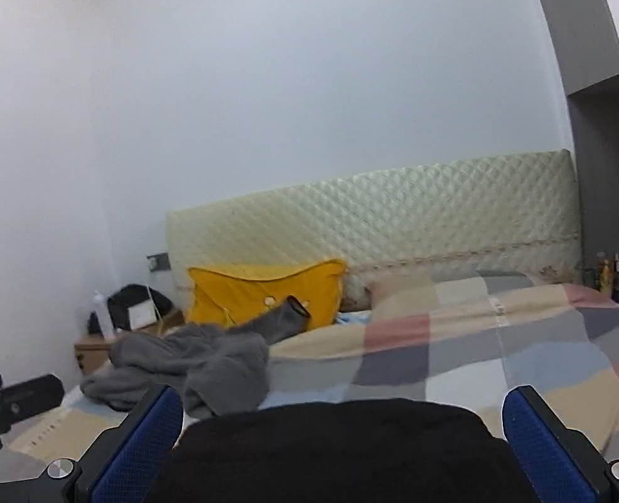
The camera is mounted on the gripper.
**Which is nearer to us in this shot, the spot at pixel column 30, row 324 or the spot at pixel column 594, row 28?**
The spot at pixel column 594, row 28.

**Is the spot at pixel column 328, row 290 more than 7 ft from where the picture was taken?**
No.

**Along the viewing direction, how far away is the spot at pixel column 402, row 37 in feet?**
4.6 ft.

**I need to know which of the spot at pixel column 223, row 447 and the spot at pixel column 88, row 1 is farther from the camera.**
The spot at pixel column 88, row 1.

